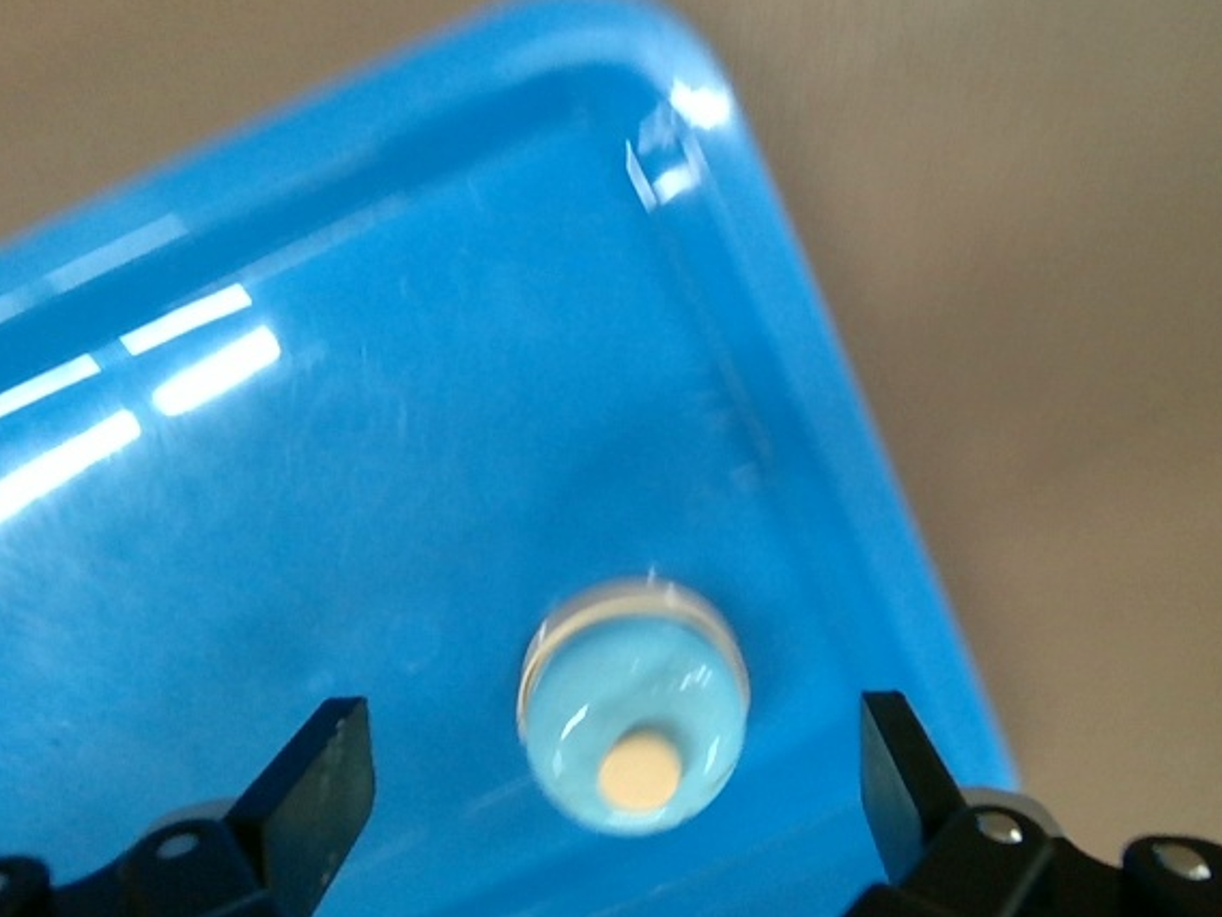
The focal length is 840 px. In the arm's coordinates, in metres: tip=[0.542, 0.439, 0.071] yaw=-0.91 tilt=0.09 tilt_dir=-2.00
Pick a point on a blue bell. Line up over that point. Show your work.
Blue bell: at (633, 713)
Spot straight below the gripper: (617, 568)
Gap right in the image ≈ 0.004 m
Gap up in the image ≈ -0.023 m
Image right, in the arm's axes = (cos(yaw), sin(yaw)) = (cos(-0.91), sin(-0.91)) = (0.614, -0.790)
Image up, in the arm's axes = (-sin(yaw), cos(yaw)) = (0.790, 0.614)
Move = gap right × image right + gap up × image up = 0.004 × (0.614, -0.790) + (-0.023) × (0.790, 0.614) = (-0.016, -0.017) m
New position = tip + move = (0.542, 0.439) + (-0.016, -0.017) = (0.526, 0.422) m
Distance to move = √((-0.016)² + (-0.017)²) = 0.023 m
Lined up before the move (within 0.02 m)? 0.023 ≥ 0.02, so no
